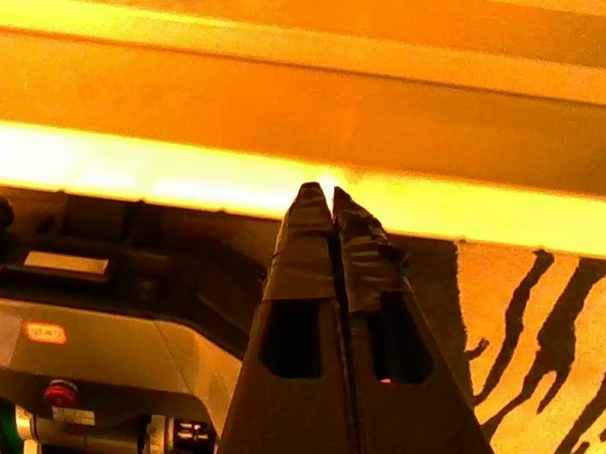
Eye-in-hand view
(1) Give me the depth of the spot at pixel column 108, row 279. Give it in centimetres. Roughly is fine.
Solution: 43 cm
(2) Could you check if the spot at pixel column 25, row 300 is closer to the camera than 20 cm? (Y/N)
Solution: N
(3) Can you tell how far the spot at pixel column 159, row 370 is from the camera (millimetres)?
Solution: 447 mm
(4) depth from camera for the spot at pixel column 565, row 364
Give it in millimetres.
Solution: 762 mm
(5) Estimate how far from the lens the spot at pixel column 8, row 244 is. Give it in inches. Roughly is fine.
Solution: 18 in
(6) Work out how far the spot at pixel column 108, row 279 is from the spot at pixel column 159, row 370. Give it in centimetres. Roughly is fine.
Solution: 9 cm
